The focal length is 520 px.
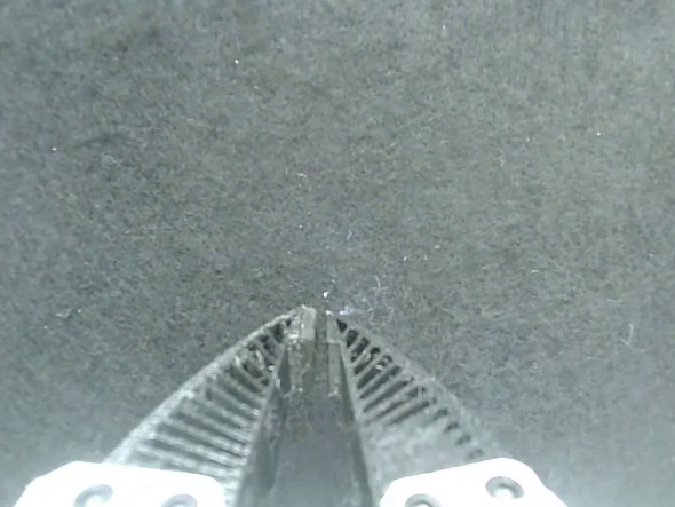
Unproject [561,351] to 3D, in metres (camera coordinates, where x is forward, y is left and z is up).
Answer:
(0.144, -0.061, -0.027)

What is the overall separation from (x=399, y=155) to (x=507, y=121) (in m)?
0.033

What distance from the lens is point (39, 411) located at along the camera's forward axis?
0.138 metres

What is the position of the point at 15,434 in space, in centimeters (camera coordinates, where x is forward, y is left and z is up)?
(13.8, 8.5, -4.8)

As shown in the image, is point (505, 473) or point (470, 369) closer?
point (505, 473)

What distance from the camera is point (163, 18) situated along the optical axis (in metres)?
0.158

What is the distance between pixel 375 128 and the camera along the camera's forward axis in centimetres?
14.3

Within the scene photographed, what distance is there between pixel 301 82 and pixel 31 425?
0.120 m

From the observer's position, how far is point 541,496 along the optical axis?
0.249 ft

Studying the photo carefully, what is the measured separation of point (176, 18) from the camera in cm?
15.8

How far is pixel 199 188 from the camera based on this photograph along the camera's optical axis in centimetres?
14.3

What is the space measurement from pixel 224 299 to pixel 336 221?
0.038 metres

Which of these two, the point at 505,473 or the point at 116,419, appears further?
the point at 116,419

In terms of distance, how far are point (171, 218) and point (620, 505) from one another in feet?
0.455

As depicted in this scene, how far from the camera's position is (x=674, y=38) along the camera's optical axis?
15.1 centimetres

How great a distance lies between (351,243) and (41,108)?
0.330 feet

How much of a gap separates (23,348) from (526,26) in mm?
167

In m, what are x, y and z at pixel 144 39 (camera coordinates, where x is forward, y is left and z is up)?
(0.157, 0.059, 0.065)

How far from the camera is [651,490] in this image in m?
0.134

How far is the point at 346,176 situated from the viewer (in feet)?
0.480
